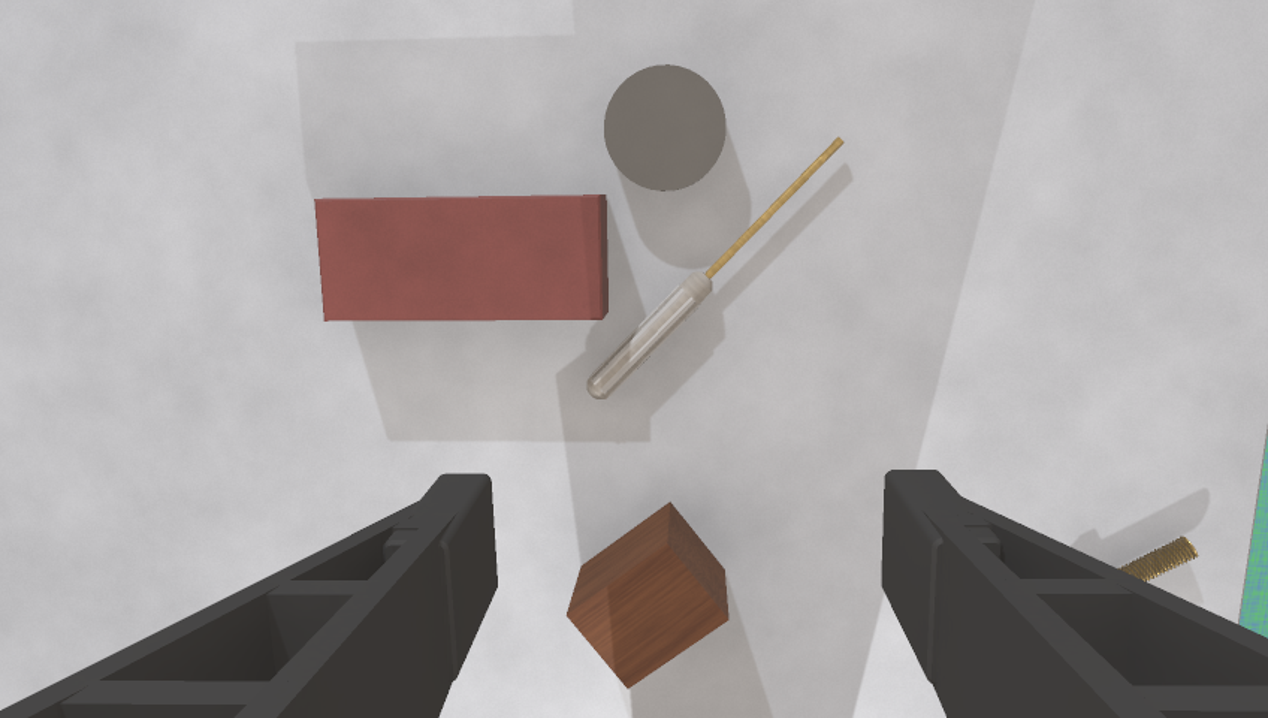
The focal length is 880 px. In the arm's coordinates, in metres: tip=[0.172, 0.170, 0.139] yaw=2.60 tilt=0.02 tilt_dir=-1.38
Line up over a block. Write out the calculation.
Block: pixel (464, 258)
Where the gripper would land: (690, 323)
Offset right in the image: about -0.086 m
Offset up in the image: about 0.031 m
Image right, in the arm's axes = (cos(yaw), sin(yaw)) = (cos(2.60), sin(2.60)) = (-0.857, 0.516)
Image up, in the arm's axes = (-sin(yaw), cos(yaw)) = (-0.516, -0.857)
Move = offset right * image right + offset up * image up = -0.086 * (-0.857, 0.516) + 0.031 * (-0.516, -0.857) = (0.058, -0.071) m
New position = tip + move = (0.172, 0.170) + (0.058, -0.071) = (0.230, 0.099) m
Length of the move = sqrt(0.058^2 + (-0.071)^2) = 0.092 m
Lined up already (within 0.02 m)? 0.092 >= 0.02, so no
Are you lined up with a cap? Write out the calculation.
Cap: pixel (664, 127)
Where the gripper would land: (690, 323)
Offset right in the image: about -0.008 m
Offset up in the image: about 0.078 m
Image right, in the arm's axes = (cos(yaw), sin(yaw)) = (cos(2.60), sin(2.60)) = (-0.857, 0.516)
Image up, in the arm's axes = (-sin(yaw), cos(yaw)) = (-0.516, -0.857)
Move = offset right * image right + offset up * image up = -0.008 * (-0.857, 0.516) + 0.078 * (-0.516, -0.857) = (-0.033, -0.071) m
New position = tip + move = (0.172, 0.170) + (-0.033, -0.071) = (0.139, 0.099) m
Length of the move = sqrt((-0.033)^2 + (-0.071)^2) = 0.078 m
Lined up (within 0.02 m)? 0.078 >= 0.02, so no
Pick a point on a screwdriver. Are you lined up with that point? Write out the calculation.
Screwdriver: pixel (681, 302)
Where the gripper would land: (690, 323)
Offset right in the image: about -0.004 m
Offset up in the image: about 0.010 m
Image right, in the arm's axes = (cos(yaw), sin(yaw)) = (cos(2.60), sin(2.60)) = (-0.857, 0.516)
Image up, in the arm's axes = (-sin(yaw), cos(yaw)) = (-0.516, -0.857)
Move = offset right * image right + offset up * image up = -0.004 * (-0.857, 0.516) + 0.010 * (-0.516, -0.857) = (-0.002, -0.011) m
New position = tip + move = (0.172, 0.170) + (-0.002, -0.011) = (0.170, 0.159) m
Length of the move = sqrt((-0.002)^2 + (-0.011)^2) = 0.011 m
Lined up (within 0.02 m)? 0.011 < 0.02, so yes
